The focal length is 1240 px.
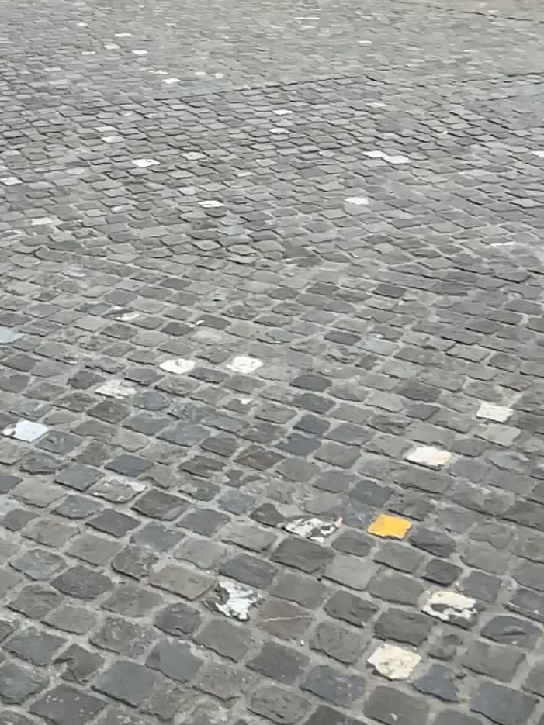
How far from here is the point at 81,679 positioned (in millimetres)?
2225

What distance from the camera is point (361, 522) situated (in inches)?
107

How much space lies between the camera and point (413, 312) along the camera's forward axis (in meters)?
3.79

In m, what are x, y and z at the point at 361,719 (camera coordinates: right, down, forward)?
(0.15, 0.60, 2.17)

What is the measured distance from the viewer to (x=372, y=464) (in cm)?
296

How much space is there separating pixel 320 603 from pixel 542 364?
129cm

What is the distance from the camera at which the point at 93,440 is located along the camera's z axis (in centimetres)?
303

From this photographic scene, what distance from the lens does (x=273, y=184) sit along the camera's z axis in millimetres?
4936

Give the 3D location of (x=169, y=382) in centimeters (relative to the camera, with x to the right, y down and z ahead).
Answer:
(-28, 5, 333)

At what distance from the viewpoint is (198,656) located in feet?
7.56

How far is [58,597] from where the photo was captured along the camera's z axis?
245 cm

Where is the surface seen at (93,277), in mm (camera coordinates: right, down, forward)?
(-581, -275, 4002)

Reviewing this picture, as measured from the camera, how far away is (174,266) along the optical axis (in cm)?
411
